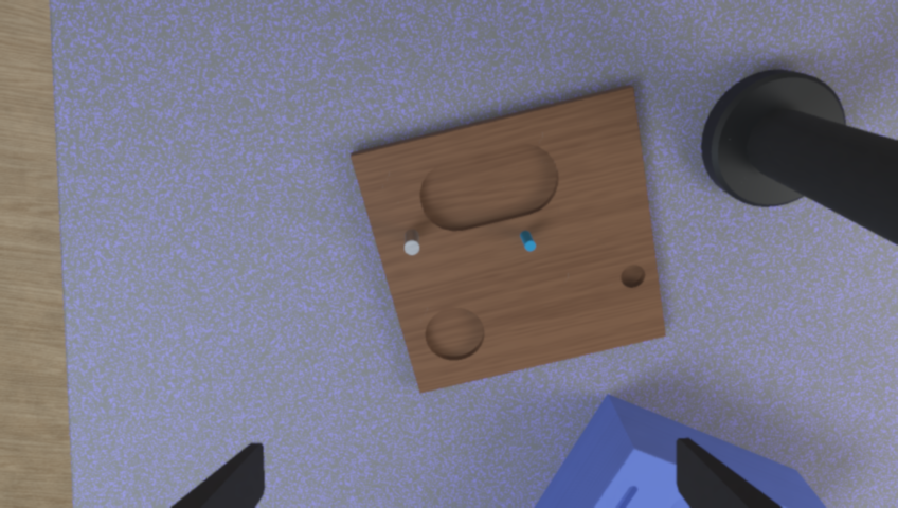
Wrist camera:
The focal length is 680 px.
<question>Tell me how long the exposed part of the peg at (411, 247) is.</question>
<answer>2 cm</answer>
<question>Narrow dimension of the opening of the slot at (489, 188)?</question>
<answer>5 cm</answer>
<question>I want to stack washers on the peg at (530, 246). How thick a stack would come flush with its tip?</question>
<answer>2 cm</answer>
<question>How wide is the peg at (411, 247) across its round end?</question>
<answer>1 cm</answer>
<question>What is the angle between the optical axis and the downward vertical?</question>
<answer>22 degrees</answer>
